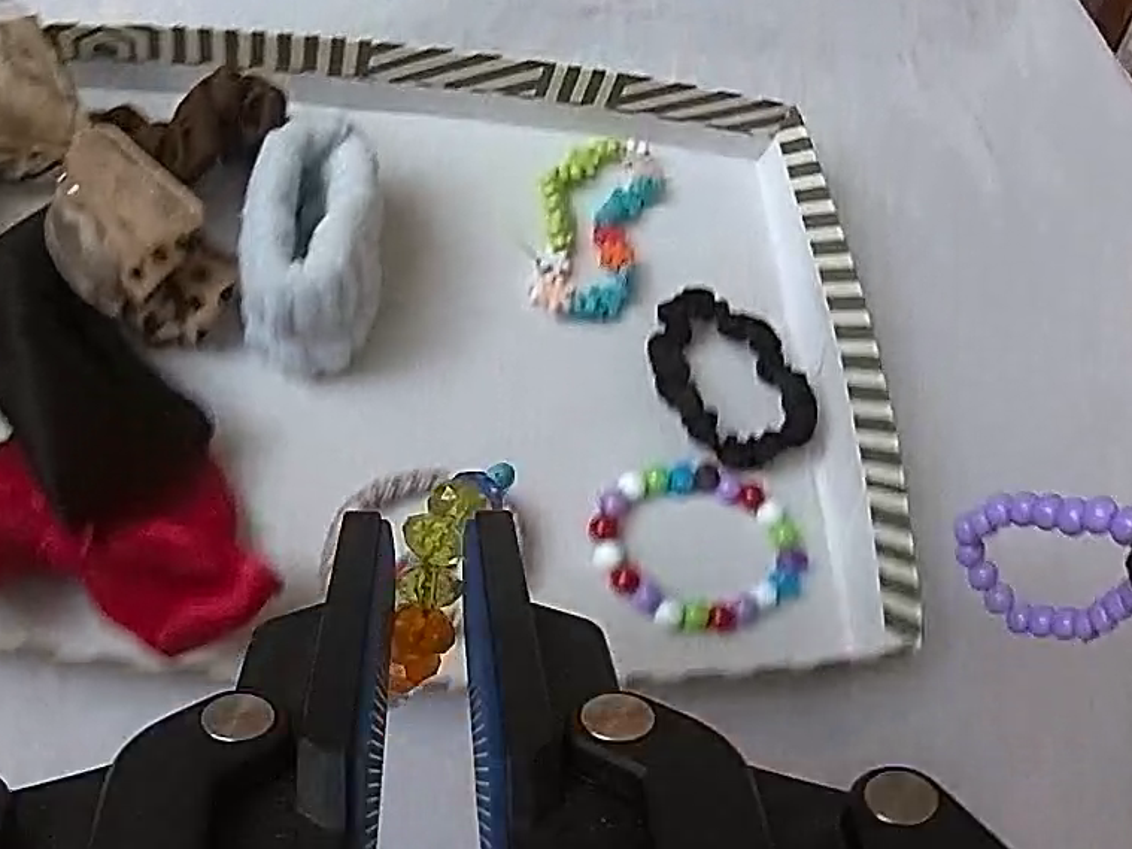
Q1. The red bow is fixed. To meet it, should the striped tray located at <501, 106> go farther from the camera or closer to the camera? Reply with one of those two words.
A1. Closer.

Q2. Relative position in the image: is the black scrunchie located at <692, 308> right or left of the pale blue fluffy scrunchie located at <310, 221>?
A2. Right.

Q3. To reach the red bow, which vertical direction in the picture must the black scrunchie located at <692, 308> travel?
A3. Down.

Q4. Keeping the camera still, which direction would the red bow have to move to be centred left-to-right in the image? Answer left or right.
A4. Right.

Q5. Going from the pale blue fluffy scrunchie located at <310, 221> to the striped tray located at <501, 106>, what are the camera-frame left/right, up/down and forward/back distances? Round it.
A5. Right: 7 centimeters, then up: 5 centimeters, then forward: 7 centimeters.

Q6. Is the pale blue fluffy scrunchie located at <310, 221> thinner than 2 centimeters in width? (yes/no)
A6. No.

